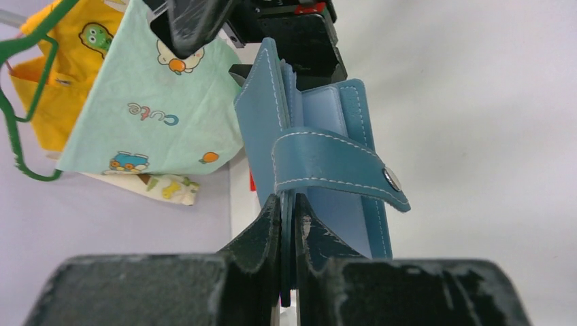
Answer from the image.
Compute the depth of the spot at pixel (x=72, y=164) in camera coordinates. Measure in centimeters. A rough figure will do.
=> approx. 52 centimeters
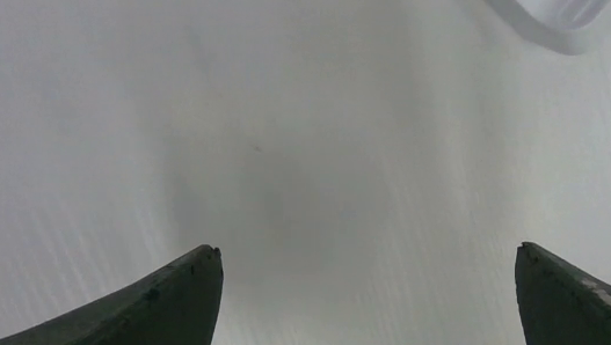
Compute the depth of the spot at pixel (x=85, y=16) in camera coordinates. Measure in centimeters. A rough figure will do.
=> approx. 20 centimeters
